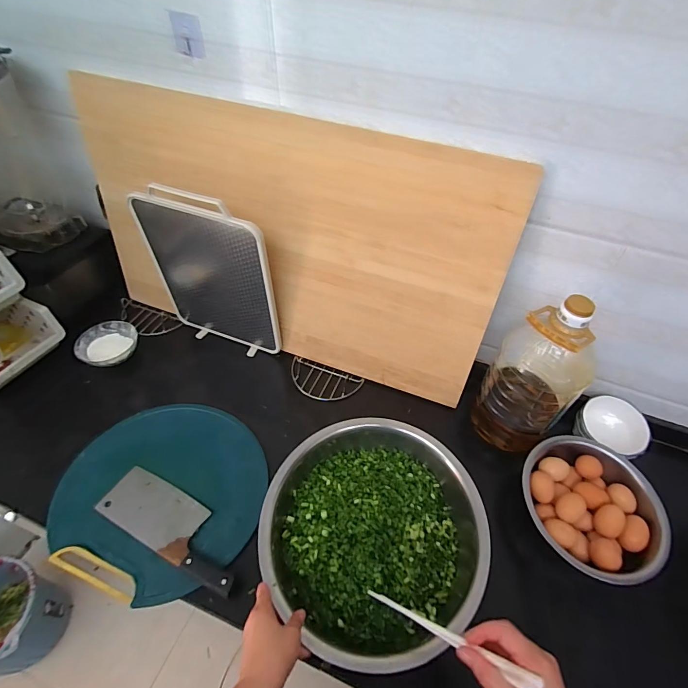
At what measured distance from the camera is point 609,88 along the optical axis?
435 mm

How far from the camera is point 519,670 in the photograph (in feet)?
1.149

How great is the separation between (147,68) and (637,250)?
895 mm

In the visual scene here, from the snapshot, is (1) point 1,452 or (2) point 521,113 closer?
(2) point 521,113

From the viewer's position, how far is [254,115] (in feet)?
2.134

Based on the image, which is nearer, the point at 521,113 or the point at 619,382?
the point at 521,113

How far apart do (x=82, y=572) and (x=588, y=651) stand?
0.797 metres

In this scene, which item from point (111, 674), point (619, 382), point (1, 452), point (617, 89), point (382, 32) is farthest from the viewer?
point (111, 674)

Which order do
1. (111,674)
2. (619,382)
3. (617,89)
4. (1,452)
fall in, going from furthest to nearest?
(111,674) → (1,452) → (619,382) → (617,89)

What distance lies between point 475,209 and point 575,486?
534 millimetres

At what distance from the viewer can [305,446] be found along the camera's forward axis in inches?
26.12

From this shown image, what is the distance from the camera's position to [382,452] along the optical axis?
2.350 feet

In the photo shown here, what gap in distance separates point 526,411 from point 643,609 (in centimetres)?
33.3

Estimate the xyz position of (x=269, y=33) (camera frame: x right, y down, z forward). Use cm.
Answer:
(-11.2, -47.7, 56.4)

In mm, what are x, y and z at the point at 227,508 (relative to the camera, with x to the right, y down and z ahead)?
(-205, 295, 705)

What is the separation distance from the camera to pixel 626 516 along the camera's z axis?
617 millimetres

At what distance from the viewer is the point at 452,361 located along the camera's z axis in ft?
2.487

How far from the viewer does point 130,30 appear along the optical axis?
647 mm

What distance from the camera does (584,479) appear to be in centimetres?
68.9

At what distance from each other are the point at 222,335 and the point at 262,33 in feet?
2.097

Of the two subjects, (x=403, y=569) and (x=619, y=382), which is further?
(x=619, y=382)

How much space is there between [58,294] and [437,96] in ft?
2.976

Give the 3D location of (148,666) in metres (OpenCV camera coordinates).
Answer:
(-0.548, 0.915, 1.149)
